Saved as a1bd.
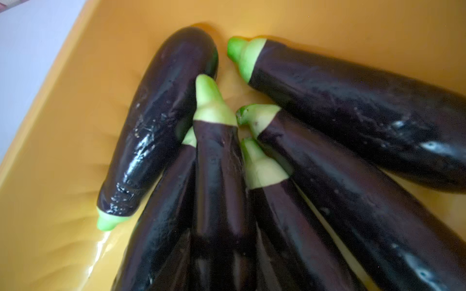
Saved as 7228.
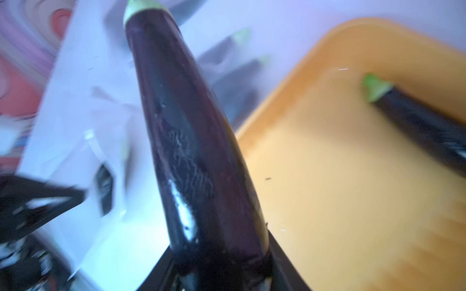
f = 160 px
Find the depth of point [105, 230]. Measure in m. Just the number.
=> 0.359
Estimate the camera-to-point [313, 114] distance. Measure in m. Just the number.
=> 0.253
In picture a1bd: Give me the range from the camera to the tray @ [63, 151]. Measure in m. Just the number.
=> 0.098
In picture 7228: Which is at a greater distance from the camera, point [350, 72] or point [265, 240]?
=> point [350, 72]
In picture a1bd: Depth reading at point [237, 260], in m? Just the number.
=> 0.076
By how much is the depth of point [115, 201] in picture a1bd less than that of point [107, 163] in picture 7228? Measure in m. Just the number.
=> 0.269
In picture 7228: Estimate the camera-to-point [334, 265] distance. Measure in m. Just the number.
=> 0.221
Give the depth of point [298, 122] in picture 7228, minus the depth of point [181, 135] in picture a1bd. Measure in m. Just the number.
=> 0.150
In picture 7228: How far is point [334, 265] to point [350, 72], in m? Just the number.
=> 0.256
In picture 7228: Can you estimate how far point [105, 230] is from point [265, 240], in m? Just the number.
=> 0.425
